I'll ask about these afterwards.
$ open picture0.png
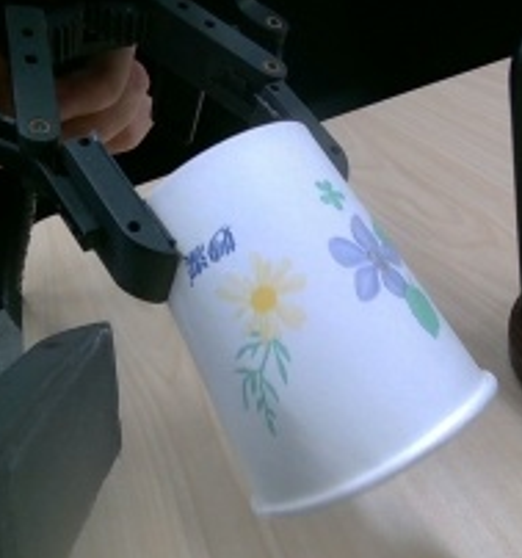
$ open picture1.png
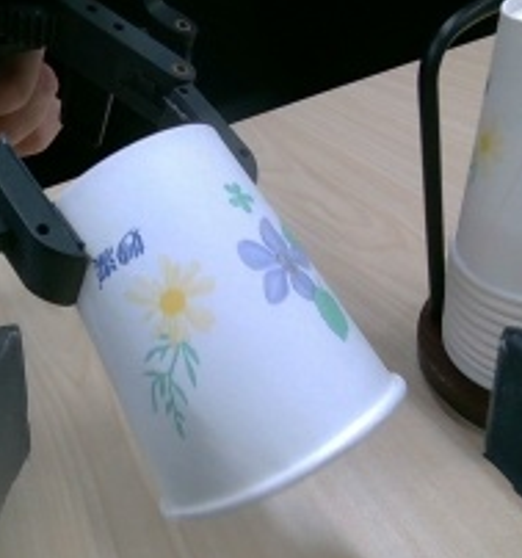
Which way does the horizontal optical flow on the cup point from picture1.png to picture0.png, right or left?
right
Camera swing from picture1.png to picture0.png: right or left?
left
